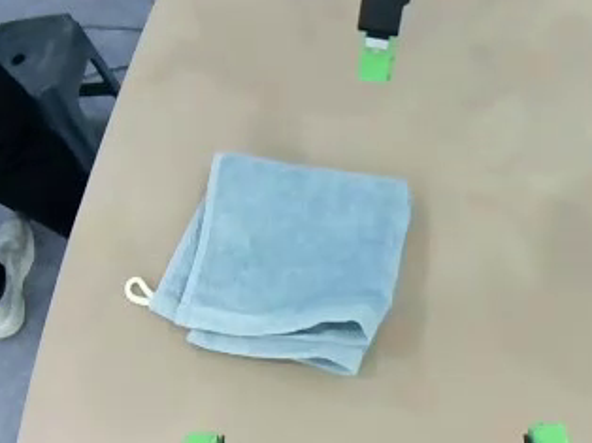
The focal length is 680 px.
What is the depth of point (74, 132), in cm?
140.5
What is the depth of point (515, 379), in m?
0.536
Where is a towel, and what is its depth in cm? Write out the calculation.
Pixel: (285, 259)
Edges: (179, 242), (396, 281)
Span in the image = √((396 − 179)² + (281 − 242)²) = 220 px
Actual span ≈ 19.5 cm
Distance from the camera = focal length × actual span / span in the image = 680 × 19.5 / 220 = 60.3 cm
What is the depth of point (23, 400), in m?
1.417
